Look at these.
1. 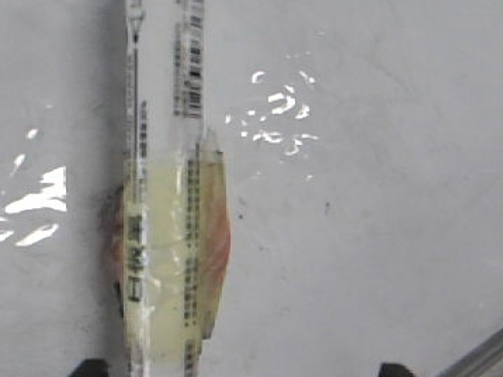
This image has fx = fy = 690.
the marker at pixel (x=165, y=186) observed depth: 139 millimetres
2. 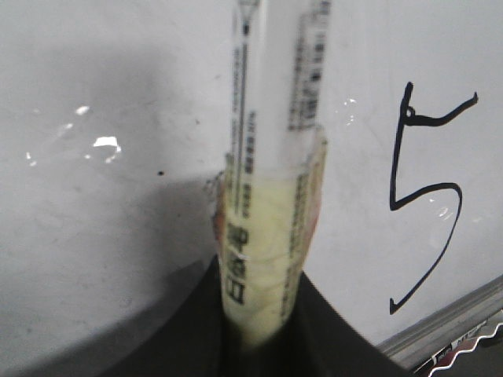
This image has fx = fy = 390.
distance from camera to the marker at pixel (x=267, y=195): 66 millimetres
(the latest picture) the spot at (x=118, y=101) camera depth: 93 millimetres
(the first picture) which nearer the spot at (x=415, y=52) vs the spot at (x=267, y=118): the spot at (x=267, y=118)
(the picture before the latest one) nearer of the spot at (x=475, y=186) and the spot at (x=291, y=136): the spot at (x=291, y=136)
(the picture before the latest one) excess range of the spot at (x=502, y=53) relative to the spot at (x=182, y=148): 84 millimetres
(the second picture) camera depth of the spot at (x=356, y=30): 134 millimetres
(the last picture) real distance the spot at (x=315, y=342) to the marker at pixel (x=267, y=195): 29 millimetres
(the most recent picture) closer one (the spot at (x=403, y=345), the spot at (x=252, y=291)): the spot at (x=252, y=291)
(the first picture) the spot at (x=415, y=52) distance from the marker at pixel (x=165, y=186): 100 millimetres
